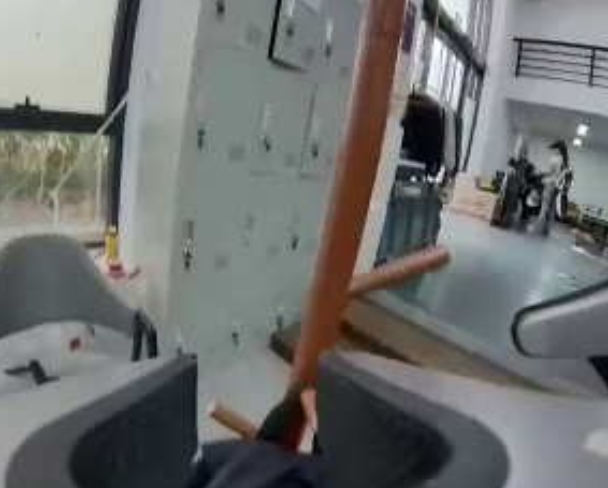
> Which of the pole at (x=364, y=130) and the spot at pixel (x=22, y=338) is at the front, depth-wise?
pole at (x=364, y=130)
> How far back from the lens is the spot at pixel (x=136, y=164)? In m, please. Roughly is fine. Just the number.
1.3
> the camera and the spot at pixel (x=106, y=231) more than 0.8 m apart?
yep
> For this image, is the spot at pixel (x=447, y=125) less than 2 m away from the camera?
nope
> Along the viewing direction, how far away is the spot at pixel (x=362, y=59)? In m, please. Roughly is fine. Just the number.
0.2
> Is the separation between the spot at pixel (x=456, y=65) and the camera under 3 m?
nope
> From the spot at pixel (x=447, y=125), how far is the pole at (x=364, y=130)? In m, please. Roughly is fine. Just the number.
3.5
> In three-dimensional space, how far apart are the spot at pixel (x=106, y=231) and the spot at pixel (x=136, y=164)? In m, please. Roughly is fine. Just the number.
0.6
